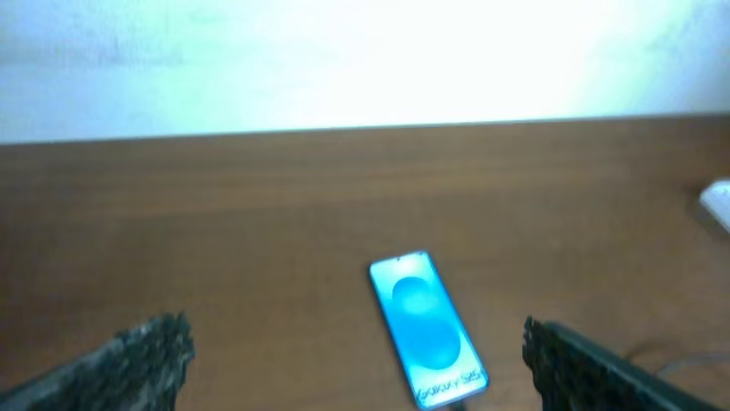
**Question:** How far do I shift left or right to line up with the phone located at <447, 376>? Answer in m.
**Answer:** 0.079 meters to the right

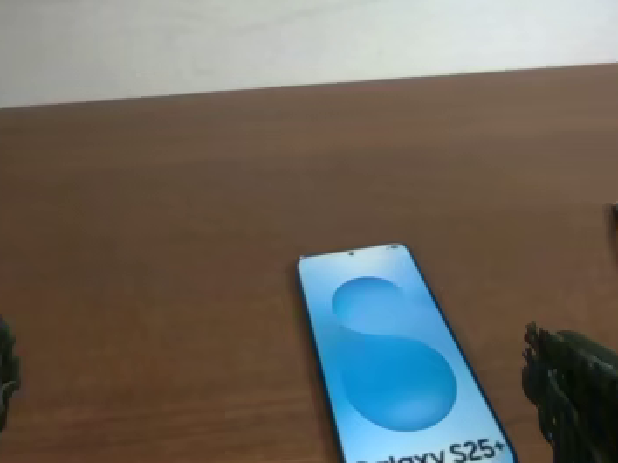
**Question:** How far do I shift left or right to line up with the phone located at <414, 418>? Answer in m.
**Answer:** 0.063 meters to the right

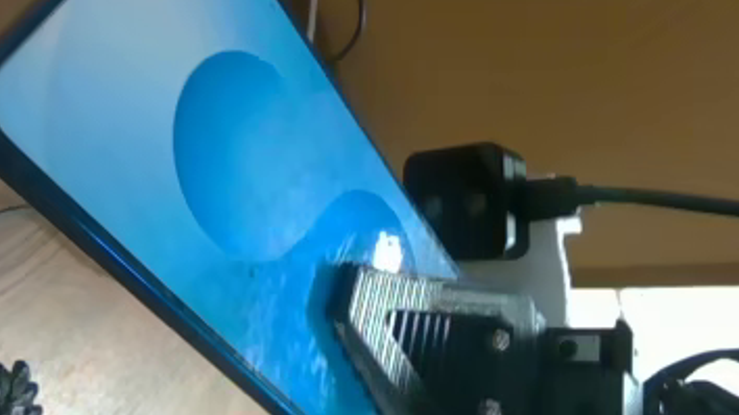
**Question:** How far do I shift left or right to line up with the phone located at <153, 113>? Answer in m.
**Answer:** 0.037 meters to the left

